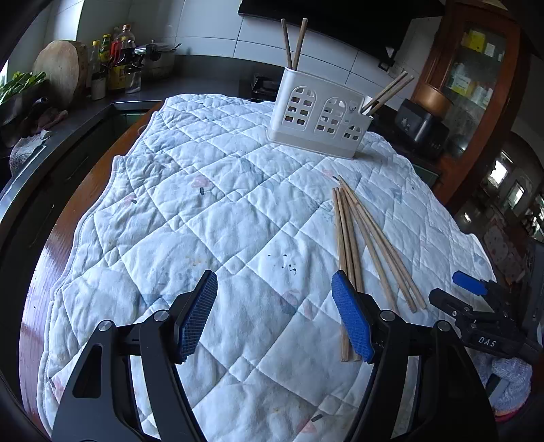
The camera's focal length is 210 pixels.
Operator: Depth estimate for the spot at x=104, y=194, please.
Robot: 19.6 cm
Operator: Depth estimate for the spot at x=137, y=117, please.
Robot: 52.0 cm
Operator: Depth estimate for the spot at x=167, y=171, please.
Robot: 24.7 cm
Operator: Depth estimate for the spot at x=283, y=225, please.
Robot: 23.4 cm
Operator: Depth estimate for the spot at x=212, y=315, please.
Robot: 14.6 cm
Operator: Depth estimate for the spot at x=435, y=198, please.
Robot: 44.8 cm
